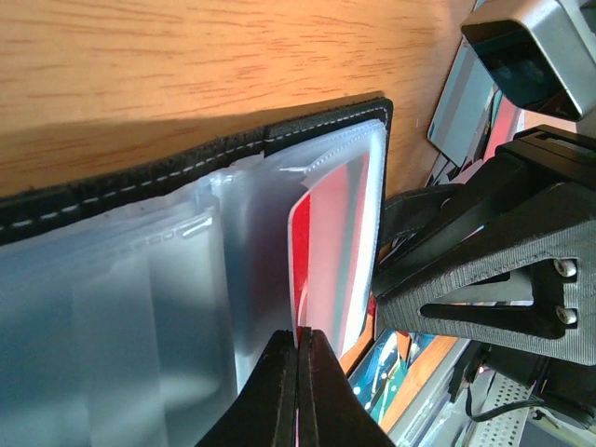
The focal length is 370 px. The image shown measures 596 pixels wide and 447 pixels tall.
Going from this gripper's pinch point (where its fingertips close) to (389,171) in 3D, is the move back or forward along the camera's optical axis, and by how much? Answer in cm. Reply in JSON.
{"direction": "forward", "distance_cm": 4.5}

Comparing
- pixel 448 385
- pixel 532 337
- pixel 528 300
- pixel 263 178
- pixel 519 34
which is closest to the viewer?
pixel 263 178

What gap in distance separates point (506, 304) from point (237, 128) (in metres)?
0.148

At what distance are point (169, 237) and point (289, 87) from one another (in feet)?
0.150

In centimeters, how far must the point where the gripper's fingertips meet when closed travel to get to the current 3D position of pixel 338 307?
4.7

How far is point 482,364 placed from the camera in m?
0.465

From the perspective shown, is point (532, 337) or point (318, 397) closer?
point (318, 397)

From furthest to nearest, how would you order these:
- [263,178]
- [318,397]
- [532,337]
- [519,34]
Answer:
[532,337]
[519,34]
[263,178]
[318,397]

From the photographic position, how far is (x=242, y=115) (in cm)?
8.0

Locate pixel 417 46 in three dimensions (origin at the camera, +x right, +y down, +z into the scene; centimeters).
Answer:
(4.2, -6.0, 12.5)

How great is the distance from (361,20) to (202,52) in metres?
0.052

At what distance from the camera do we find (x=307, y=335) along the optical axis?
0.288 ft

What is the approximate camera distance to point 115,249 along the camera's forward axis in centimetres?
6.3

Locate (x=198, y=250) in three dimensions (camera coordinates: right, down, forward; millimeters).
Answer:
(-20, 6, 76)

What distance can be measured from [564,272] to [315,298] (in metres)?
0.081

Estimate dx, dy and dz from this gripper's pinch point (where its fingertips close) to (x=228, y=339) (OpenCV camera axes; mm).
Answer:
(-18, -2, 1)

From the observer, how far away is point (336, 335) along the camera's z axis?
0.140m

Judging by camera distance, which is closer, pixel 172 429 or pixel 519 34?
pixel 172 429

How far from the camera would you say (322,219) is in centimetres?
10.3

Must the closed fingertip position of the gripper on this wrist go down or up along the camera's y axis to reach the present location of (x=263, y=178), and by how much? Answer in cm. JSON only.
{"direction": "up", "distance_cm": 4.3}

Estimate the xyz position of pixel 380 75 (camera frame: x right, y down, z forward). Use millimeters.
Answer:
(27, -46, 114)

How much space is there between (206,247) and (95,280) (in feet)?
0.072

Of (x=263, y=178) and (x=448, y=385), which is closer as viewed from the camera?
(x=263, y=178)

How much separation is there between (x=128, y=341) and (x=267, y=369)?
2.8 centimetres

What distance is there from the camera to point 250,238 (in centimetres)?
9.0

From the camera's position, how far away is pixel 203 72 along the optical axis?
0.070 meters

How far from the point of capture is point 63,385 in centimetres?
6.4
